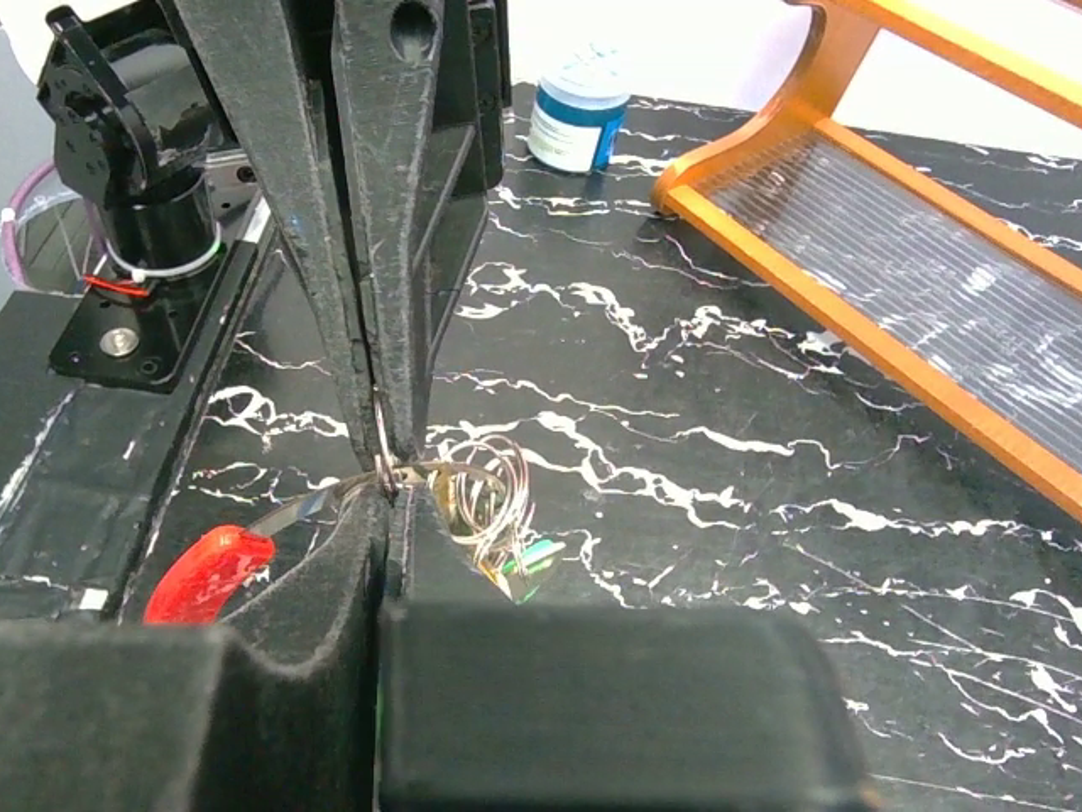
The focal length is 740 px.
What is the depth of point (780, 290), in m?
0.449
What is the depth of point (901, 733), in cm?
31.0
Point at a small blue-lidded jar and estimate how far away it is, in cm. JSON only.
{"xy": [580, 115], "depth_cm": 49.8}
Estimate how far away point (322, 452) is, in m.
0.373
